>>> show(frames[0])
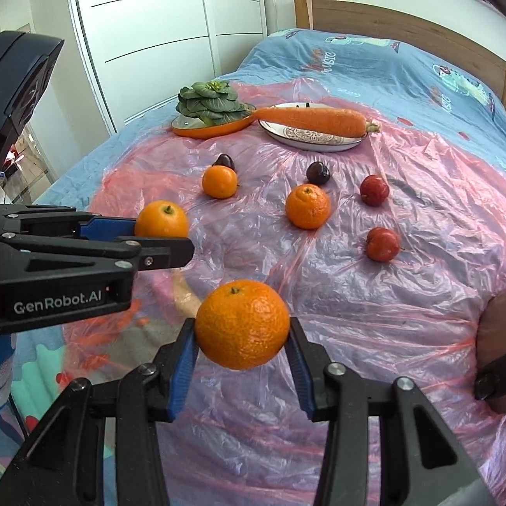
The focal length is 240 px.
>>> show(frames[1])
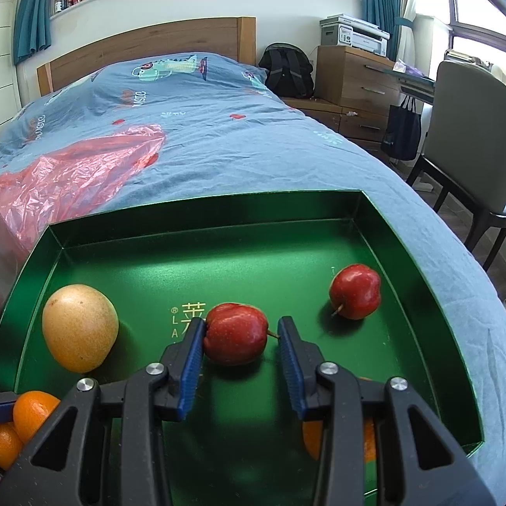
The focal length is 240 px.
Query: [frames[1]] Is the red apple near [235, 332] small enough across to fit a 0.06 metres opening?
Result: yes
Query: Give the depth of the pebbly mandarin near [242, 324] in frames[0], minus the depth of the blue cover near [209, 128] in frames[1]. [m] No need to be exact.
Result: -0.32 metres
